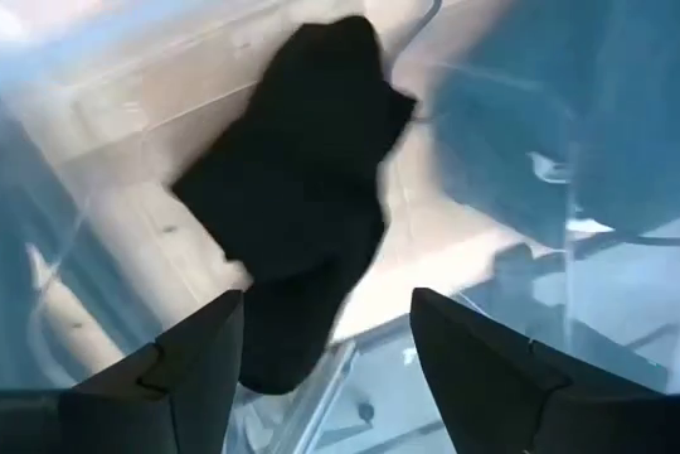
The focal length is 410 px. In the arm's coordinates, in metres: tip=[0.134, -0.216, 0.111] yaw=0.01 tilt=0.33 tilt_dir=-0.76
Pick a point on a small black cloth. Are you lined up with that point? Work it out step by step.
Small black cloth: at (302, 189)
Where the gripper would land: (252, 147)
Offset right in the image ≈ 0.024 m
Offset up in the image ≈ -0.021 m
Image right, in the arm's axes = (cos(yaw), sin(yaw)) = (cos(0.01), sin(0.01)) = (1.000, 0.010)
Image up, in the arm's axes = (-sin(yaw), cos(yaw)) = (-0.010, 1.000)
Move = offset right × image right + offset up × image up = 0.024 × (1.000, 0.010) + (-0.021) × (-0.010, 1.000) = (0.024, -0.021) m
Goal = tip + move = (0.134, -0.216) + (0.024, -0.021) = (0.158, -0.237) m
Distance to move = √(0.024² + (-0.021)²) = 0.032 m
Lined up (within 0.02 m)? 0.032 ≥ 0.02, so no
